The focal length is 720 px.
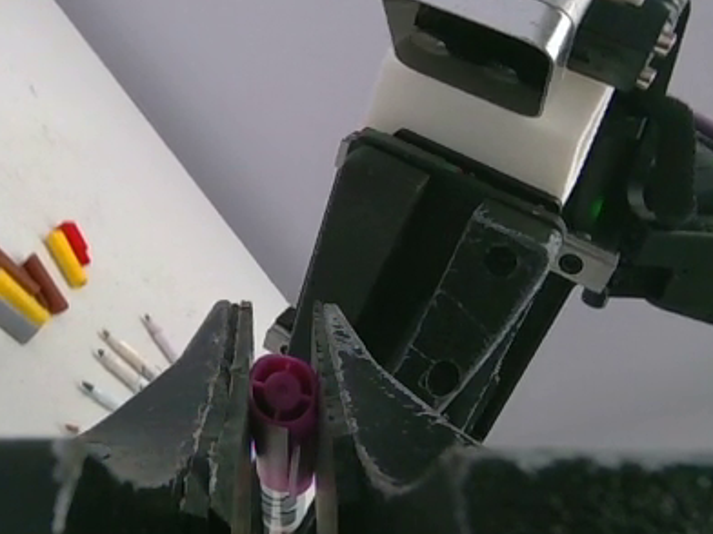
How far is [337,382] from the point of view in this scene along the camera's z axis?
0.327ft

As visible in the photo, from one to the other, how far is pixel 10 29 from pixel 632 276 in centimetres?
58.4

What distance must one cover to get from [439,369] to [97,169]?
1.596 ft

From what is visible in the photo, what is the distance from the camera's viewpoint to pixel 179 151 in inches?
30.67

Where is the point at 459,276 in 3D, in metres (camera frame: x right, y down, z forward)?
(0.025, 0.002, 0.181)

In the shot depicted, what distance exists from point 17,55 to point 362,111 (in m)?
0.337

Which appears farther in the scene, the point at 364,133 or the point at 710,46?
the point at 710,46

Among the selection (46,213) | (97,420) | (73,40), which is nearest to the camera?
(97,420)

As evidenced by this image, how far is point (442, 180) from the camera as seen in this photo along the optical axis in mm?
185

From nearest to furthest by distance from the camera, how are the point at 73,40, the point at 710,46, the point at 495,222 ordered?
the point at 495,222, the point at 710,46, the point at 73,40

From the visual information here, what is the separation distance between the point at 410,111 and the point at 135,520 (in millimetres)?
169

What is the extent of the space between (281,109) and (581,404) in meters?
0.433

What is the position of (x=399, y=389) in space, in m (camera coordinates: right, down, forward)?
(0.006, 0.017, 0.099)

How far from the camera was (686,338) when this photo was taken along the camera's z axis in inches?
28.22

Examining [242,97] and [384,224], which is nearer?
[384,224]

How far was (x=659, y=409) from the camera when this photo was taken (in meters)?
0.735

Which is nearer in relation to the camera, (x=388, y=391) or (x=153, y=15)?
(x=388, y=391)

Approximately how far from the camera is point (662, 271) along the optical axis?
0.260m

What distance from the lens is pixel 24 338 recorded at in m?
0.399

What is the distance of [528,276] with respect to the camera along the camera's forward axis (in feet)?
0.578

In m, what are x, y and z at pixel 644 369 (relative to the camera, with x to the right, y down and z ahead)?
(0.280, 0.100, 0.731)

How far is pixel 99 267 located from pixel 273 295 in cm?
25.0

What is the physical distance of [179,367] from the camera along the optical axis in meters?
0.104
